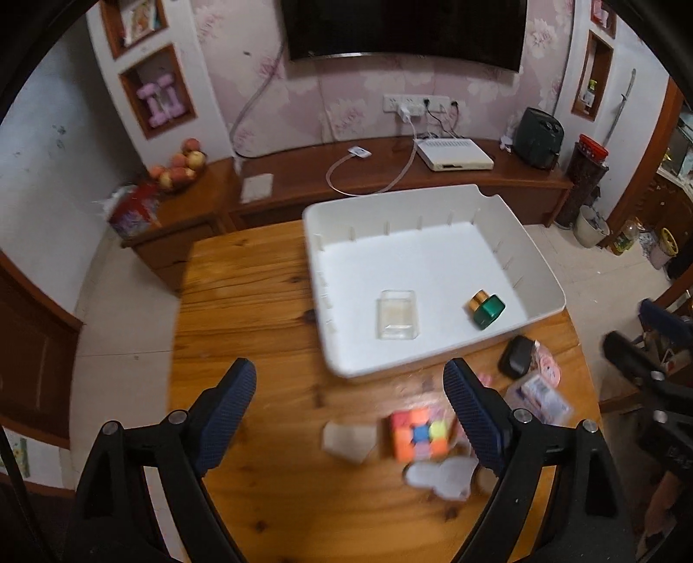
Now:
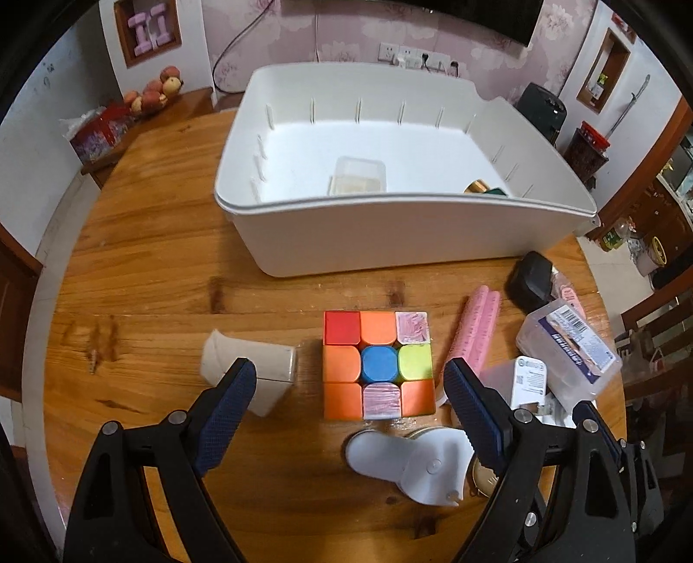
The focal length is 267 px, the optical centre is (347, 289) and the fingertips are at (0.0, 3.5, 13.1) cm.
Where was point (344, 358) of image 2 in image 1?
[404, 433]
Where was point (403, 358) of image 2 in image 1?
[432, 429]
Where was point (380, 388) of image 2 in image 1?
[421, 445]
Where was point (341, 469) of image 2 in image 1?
[400, 485]
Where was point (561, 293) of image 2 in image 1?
[540, 361]
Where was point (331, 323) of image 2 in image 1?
[396, 418]
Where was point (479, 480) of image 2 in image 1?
[481, 485]
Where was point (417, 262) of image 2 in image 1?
[439, 362]
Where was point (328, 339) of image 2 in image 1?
[396, 426]
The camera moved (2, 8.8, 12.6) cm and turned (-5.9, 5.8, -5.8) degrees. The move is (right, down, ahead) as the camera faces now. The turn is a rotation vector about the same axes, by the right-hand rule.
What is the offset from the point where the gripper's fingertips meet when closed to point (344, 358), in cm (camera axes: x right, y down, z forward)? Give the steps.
Same point in image 1: (404, 433)
Lens distortion: too large to triangulate
Estimated depth: about 12.0 cm
Right of the camera = (x - centre x) * depth / focal length = (344 - 347) * 12.0 / 267 = -0.1 cm
Down from the camera = (y - centre y) * depth / focal length = (358 - 289) * 12.0 / 267 = 3.1 cm
Offset = (right, down, depth) - fingertips = (-0.1, 3.1, 12.0) - (0.0, 3.5, 13.1) = (-0.1, -0.4, -1.1) cm
Is that point where the fingertips would close? yes
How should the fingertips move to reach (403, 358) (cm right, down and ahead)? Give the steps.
Same point in image 1: (432, 429)
Lens distortion: too large to triangulate
Estimated depth: about 12.2 cm
Right of the camera: about 2.7 cm
Down from the camera: about 3.3 cm
Offset = (right, down, depth) - fingertips = (2.7, 3.3, 12.2) - (0.0, 3.5, 13.1) = (2.7, -0.2, -0.9) cm
Is that point where the fingertips would close? maybe
